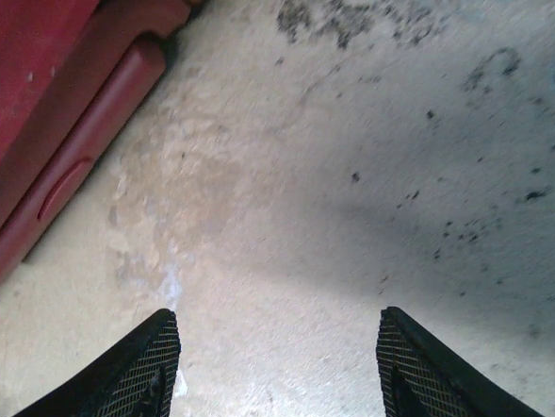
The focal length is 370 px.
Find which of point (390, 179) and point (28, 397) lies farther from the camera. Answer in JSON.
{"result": "point (28, 397)"}
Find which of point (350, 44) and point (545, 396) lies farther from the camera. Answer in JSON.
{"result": "point (350, 44)"}
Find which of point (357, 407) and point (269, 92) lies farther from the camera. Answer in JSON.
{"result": "point (269, 92)"}
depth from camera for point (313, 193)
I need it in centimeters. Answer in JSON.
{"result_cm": 15.6}
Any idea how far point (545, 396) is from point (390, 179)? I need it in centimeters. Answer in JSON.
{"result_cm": 8.7}
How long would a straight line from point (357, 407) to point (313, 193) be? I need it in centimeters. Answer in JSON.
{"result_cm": 8.5}
